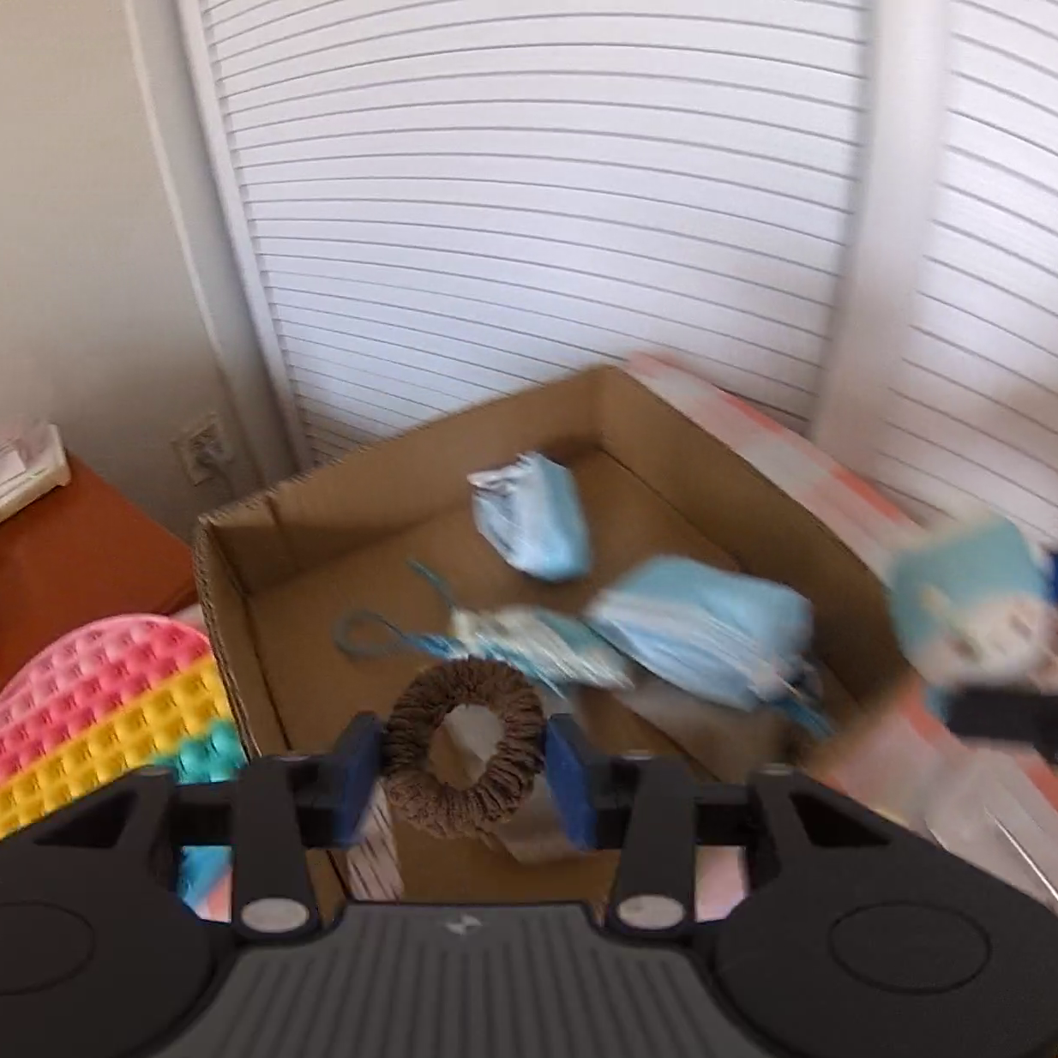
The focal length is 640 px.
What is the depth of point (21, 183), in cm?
49.5
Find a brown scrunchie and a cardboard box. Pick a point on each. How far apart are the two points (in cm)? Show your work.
Brown scrunchie: pixel (434, 807), depth ~ 14.2 cm
Cardboard box: pixel (320, 547), depth ~ 34.8 cm
Difference in the image plane ~ 10.0 cm
Depth difference = 34.8 - 14.2 = 20.6 cm
Straight-line distance = sqrt(difference in the image plane**2 + depth difference**2) = sqrt(10.0**2 + 20.6**2) = 22.9 cm
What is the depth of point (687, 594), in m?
0.246
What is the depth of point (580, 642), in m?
0.268
